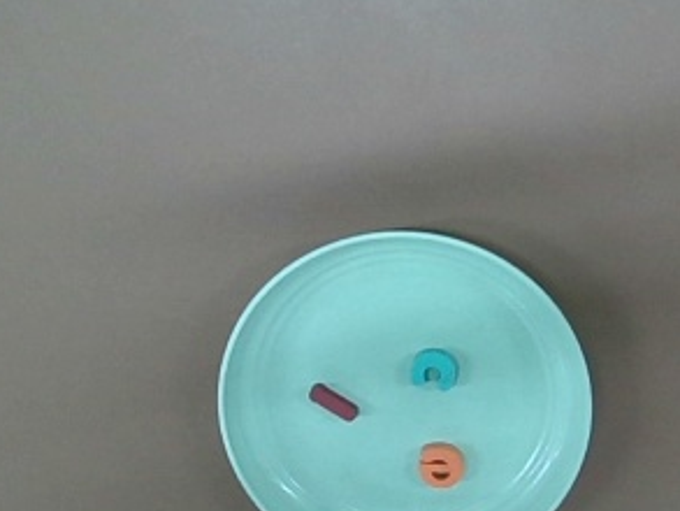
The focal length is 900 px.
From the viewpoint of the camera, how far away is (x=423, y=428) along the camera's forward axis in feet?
1.618

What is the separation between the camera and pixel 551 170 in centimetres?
45.7

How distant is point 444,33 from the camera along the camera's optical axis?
449 mm

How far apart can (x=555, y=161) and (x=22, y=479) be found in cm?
35.5

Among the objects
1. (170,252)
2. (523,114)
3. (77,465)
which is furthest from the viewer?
(77,465)

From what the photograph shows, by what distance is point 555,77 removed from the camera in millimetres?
446

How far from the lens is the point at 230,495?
20.71 inches

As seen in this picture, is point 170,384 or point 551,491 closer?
point 551,491

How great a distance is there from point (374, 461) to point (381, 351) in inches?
2.55

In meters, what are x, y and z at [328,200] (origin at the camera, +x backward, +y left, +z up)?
(-0.477, 0.005, 0.028)

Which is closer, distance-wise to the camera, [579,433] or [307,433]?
[579,433]

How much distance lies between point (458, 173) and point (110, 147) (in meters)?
0.180

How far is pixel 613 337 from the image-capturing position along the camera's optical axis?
1.551 ft

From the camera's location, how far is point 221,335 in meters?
0.503

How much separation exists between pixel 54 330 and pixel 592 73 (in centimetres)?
32.0

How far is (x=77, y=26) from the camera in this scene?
18.67 inches

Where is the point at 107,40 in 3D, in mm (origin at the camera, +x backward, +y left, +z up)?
(-474, 114, 107)

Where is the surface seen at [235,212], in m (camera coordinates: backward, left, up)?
(-0.486, 0.053, 0.022)

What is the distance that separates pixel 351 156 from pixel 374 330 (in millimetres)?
93

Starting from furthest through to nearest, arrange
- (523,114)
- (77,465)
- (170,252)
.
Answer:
(77,465) → (170,252) → (523,114)

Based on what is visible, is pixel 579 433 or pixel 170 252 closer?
pixel 579 433

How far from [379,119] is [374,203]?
4.3cm

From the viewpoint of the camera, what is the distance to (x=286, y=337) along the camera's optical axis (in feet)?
1.604
